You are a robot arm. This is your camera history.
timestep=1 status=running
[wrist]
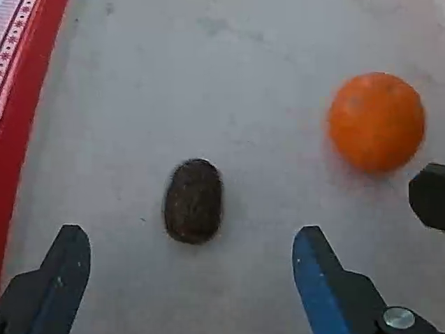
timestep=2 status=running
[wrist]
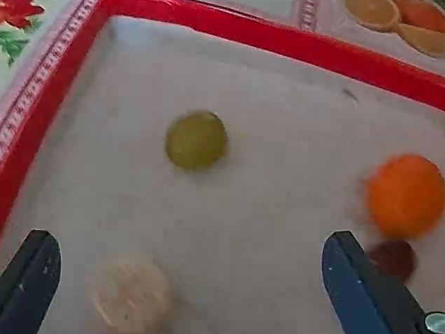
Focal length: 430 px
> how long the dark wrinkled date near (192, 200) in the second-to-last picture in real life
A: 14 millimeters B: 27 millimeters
B
